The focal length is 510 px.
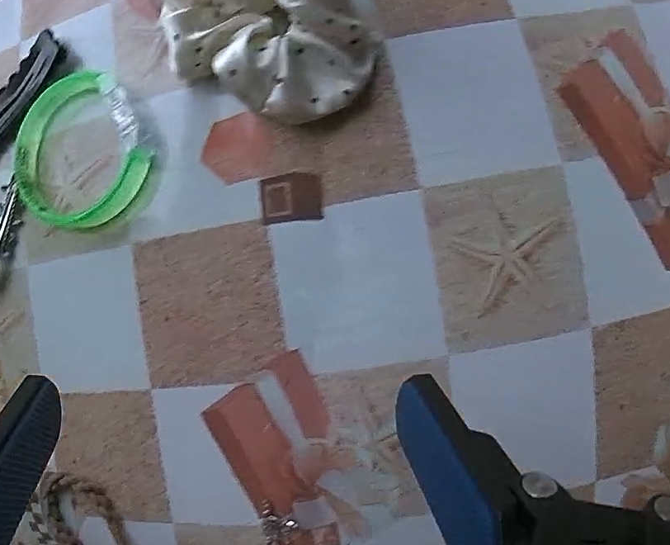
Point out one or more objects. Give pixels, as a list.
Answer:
- bangle (83, 157)
- braided rope bracelet (83, 528)

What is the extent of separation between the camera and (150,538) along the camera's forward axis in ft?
0.686

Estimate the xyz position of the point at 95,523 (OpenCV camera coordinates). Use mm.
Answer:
(-114, 129, 213)

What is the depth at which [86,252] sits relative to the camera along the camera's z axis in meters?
0.218

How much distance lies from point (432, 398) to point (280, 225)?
12.1 cm

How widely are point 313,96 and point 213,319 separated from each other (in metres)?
0.101

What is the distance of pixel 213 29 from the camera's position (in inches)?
7.40

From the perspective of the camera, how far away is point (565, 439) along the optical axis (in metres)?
0.189

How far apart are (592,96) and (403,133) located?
3.50 inches

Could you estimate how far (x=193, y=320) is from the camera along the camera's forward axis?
0.690ft

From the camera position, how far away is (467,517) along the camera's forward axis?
0.254 feet

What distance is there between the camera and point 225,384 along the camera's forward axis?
208 millimetres

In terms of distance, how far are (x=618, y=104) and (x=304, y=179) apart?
0.474 ft

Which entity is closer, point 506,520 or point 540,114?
point 506,520

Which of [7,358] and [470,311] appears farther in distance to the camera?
[7,358]

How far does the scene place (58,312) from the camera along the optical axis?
0.718ft

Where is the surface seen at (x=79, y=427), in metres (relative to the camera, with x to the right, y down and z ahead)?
(-0.121, 0.078, 0.216)

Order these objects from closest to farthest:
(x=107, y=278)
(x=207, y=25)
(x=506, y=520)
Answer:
1. (x=506, y=520)
2. (x=207, y=25)
3. (x=107, y=278)
